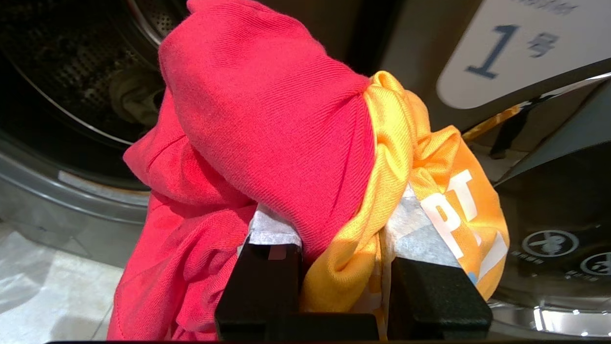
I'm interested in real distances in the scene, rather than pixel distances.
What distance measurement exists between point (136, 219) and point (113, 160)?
12.9cm

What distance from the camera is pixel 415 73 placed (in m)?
0.241

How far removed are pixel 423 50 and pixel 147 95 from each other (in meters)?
0.590

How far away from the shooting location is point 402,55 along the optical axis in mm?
240

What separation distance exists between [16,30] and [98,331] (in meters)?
0.640

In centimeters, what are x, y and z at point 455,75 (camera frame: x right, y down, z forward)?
(11.0, -7.1, 22.9)

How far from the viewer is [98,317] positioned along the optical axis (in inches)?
29.35

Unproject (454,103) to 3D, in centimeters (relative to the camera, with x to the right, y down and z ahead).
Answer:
(11.7, -5.3, 24.4)

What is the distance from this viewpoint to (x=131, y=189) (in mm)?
574

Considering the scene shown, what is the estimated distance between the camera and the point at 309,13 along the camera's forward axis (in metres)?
0.253

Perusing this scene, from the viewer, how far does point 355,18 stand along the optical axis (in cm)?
26.0

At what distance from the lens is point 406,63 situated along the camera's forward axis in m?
0.241

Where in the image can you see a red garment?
(266,113)

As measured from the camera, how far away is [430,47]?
0.732 feet
